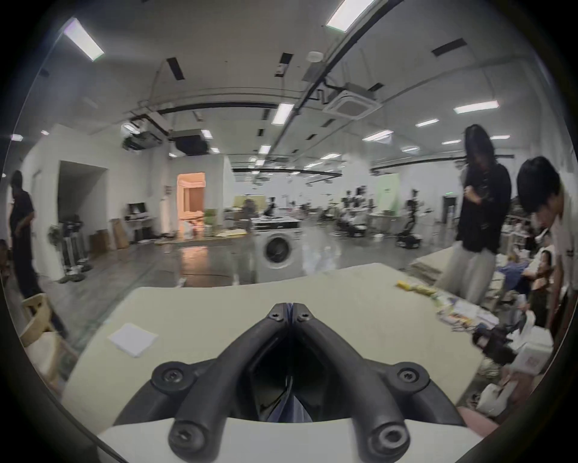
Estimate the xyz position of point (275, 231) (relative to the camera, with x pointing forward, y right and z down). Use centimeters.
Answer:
(212.5, -17.8, -0.6)

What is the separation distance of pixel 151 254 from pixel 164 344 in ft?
13.06

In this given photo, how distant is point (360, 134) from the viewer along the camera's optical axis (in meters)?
6.74

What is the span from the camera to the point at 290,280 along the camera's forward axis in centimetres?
115.2

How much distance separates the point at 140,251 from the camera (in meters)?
3.33

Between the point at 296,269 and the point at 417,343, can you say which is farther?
the point at 296,269

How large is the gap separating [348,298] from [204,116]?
8711mm

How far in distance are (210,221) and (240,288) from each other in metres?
1.01

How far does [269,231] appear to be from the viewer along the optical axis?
6.897 feet

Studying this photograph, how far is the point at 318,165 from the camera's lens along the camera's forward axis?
339.02 inches

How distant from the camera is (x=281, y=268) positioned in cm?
223.3

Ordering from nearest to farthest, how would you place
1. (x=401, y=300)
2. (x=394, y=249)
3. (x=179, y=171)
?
(x=401, y=300) → (x=394, y=249) → (x=179, y=171)

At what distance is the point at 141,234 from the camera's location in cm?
413.6

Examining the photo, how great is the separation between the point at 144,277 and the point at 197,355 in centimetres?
259.2

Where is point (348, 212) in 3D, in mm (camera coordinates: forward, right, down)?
(5733, 2078, -674)

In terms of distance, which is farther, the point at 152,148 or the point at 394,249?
the point at 152,148

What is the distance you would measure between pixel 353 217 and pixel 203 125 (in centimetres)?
794.3

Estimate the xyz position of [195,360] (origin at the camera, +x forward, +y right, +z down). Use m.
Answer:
(0.433, -0.336, 0.460)

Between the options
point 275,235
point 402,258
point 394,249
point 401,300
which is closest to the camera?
point 401,300

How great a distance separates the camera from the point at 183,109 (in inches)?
123.16

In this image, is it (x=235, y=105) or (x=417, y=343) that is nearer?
(x=417, y=343)

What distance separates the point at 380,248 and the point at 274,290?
3.71 m

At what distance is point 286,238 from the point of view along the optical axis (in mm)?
2191
